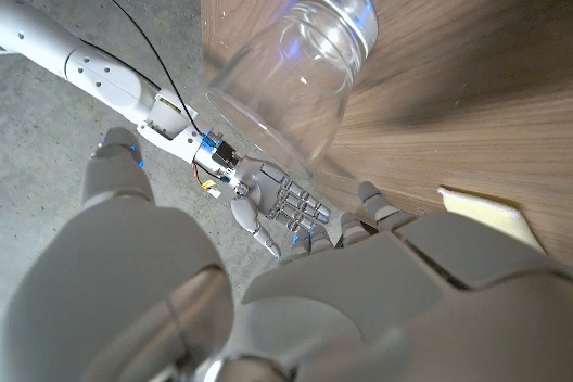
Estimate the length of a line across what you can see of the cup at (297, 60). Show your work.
True size ~ 7.1 cm
Edges: (257, 35), (350, 95)
Size in pixels = sqrt((350 - 257)**2 + (95 - 35)**2) = 111 px
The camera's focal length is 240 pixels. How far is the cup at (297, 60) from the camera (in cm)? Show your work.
Depth = focal length * true size / size in pixels = 240 * 7.1 / 111 = 15.4 cm
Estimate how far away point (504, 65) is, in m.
0.139
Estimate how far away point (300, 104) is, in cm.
14.6
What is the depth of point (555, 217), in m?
0.213
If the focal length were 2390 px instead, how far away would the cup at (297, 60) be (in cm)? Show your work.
Depth = focal length * true size / size in pixels = 2390 * 7.1 / 111 = 152.9 cm
